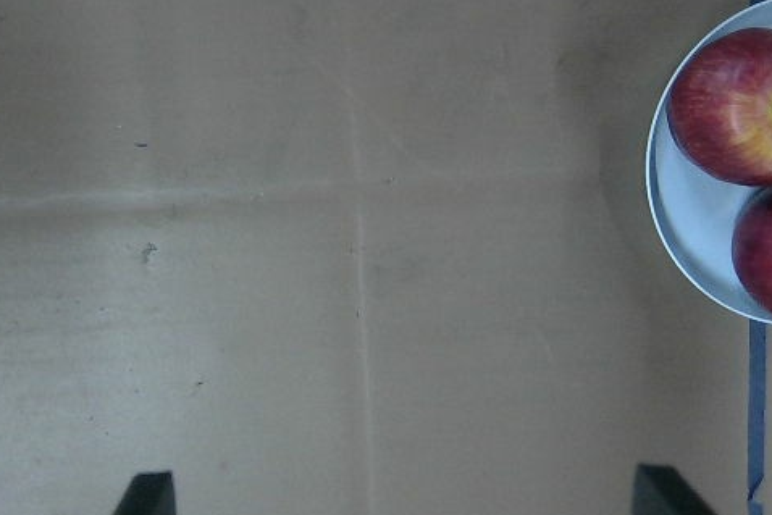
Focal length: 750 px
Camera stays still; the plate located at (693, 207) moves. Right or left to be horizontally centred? Left.
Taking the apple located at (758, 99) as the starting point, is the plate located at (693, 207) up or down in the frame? Down.
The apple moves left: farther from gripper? No.
